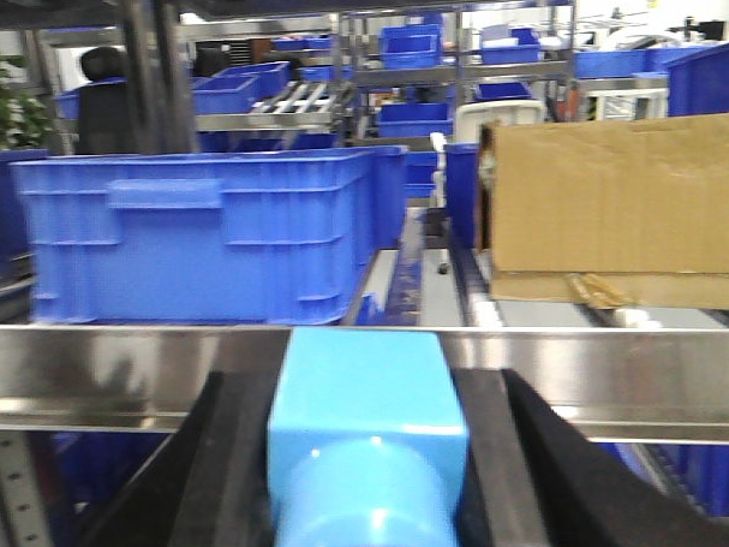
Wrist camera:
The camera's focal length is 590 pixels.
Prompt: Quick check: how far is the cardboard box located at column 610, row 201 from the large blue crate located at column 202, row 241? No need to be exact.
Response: Close to 42 centimeters.

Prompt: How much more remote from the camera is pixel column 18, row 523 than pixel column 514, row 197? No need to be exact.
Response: Pixel column 18, row 523 sits 12 centimeters further back.

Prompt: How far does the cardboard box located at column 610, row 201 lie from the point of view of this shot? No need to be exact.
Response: Close to 62 centimeters.

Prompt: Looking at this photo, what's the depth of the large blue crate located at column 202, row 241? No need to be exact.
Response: The depth is 56 centimeters.

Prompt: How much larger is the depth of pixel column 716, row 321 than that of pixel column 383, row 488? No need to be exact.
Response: It's 51 centimeters farther away.

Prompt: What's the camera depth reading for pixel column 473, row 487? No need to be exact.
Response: Roughly 9 centimeters from the viewpoint.

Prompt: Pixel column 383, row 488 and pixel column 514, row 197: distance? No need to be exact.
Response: Looks like 59 centimeters.

